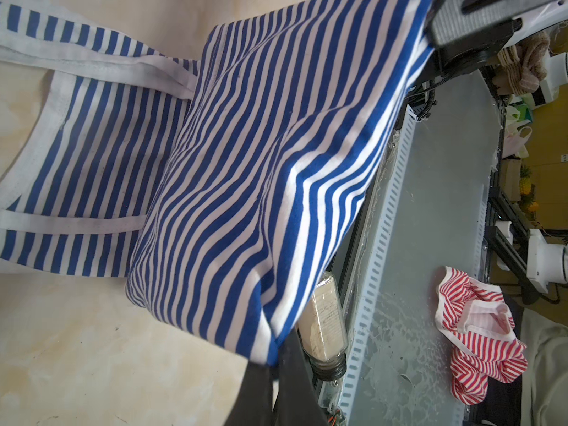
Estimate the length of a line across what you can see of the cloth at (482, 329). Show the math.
Physical size ≈ 13.0 cm
Opposite edges: (448, 338), (514, 322)
Apparent size = √((514 − 448)² + (338 − 322)²) = 68 px
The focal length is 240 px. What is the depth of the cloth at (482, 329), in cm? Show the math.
Distance from the camera = focal length × physical size ÷ apparent size = 240 × 13.0 ÷ 68 = 45.9 cm
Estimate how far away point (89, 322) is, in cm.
18.7
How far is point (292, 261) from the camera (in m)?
0.075
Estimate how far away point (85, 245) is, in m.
0.187
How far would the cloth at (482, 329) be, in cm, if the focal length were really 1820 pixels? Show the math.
Distance from the camera = focal length × physical size ÷ apparent size = 1820 × 13.0 ÷ 68 = 347.9 cm
